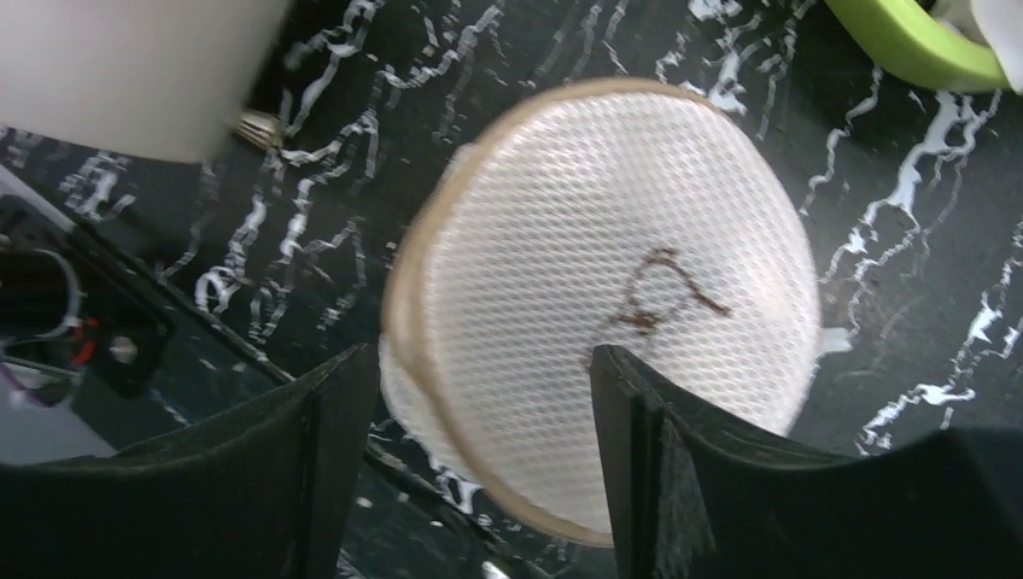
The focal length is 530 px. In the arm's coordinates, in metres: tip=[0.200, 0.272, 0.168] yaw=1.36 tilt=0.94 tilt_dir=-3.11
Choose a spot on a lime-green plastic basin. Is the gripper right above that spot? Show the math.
Lime-green plastic basin: pixel (911, 45)
Going straight down, the gripper lands at: (516, 346)
Error right in the image ≈ 0.136 m
Error up in the image ≈ 0.107 m
Image right, in the arm's axes = (cos(yaw), sin(yaw)) = (cos(1.36), sin(1.36)) = (0.209, 0.978)
Image up, in the arm's axes = (-sin(yaw), cos(yaw)) = (-0.978, 0.209)
Move = error right × image right + error up × image up = 0.136 × (0.209, 0.978) + 0.107 × (-0.978, 0.209) = (-0.076, 0.155) m
Target = tip + move = (0.200, 0.272) + (-0.076, 0.155) = (0.124, 0.427) m
Distance to move = √((-0.076)² + 0.155²) = 0.173 m
Lined up (within 0.02 m)? 0.173 ≥ 0.02, so no
